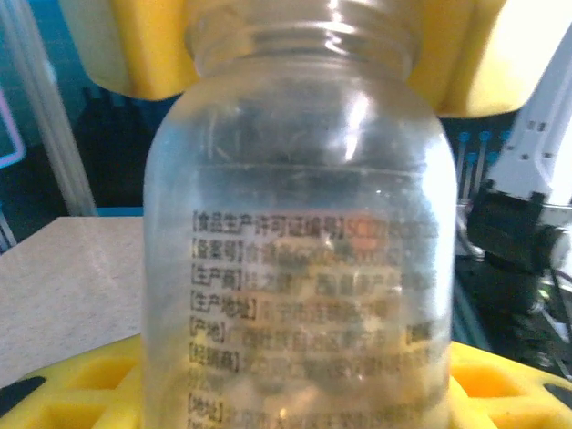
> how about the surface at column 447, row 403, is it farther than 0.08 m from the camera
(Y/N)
N.
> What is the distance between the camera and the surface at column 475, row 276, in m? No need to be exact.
Roughly 0.44 m from the viewpoint.
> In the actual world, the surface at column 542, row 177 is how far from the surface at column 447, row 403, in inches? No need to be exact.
It comes to 14 in.
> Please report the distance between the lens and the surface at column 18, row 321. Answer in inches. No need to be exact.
It's roughly 18 in from the lens.
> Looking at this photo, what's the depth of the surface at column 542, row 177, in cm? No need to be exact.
Somewhere near 33 cm.
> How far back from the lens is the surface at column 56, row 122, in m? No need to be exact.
The camera is 0.71 m from the surface at column 56, row 122.
